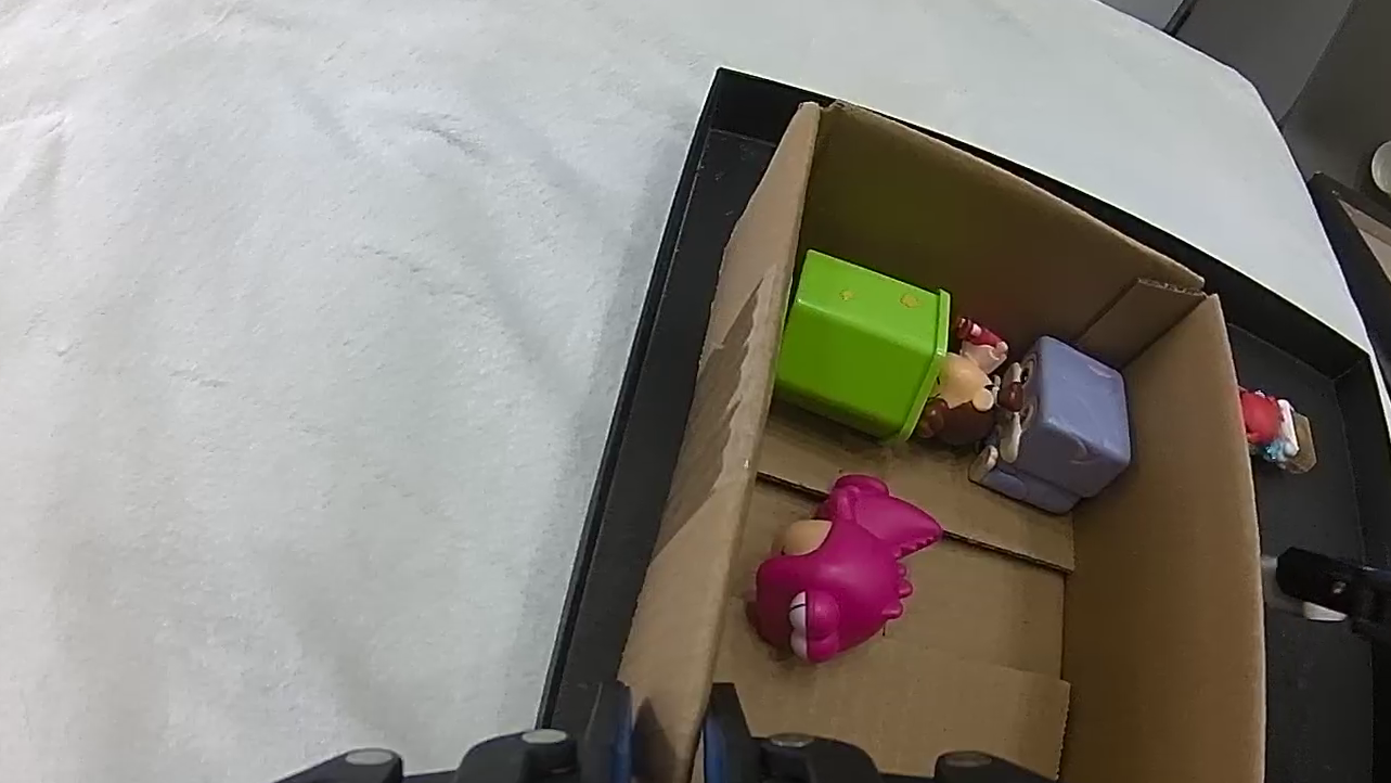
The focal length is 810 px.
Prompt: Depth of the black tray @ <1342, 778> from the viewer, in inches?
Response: 11 in

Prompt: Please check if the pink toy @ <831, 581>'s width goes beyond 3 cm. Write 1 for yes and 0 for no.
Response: 1

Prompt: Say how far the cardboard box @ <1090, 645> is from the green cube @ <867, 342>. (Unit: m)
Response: 0.13 m

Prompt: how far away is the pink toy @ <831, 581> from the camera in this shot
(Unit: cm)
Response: 21 cm

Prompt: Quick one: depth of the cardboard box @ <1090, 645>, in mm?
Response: 242 mm

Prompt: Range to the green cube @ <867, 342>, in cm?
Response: 23 cm

